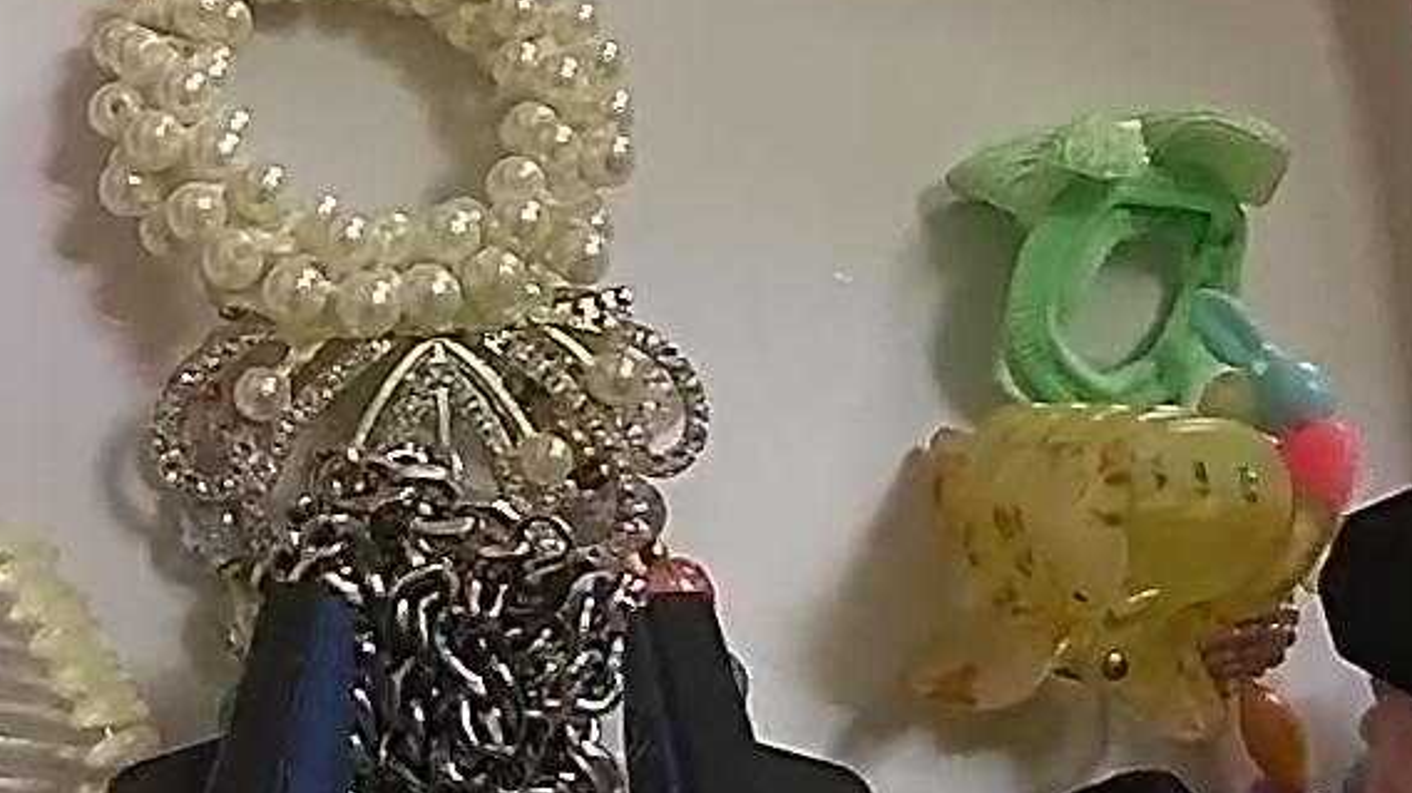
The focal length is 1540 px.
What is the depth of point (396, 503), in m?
0.134
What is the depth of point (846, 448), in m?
0.164
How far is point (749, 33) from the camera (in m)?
0.189
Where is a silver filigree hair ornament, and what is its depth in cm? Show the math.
Pixel: (436, 413)
Edge pixels: (165, 487), (684, 359)
Span in the image = √((684 - 165)² + (487 - 359)²) = 535 px
Real span ≈ 5.2 cm
Depth = focal length · real span / span in the image = 1540 · 5.2 / 535 = 15.0 cm
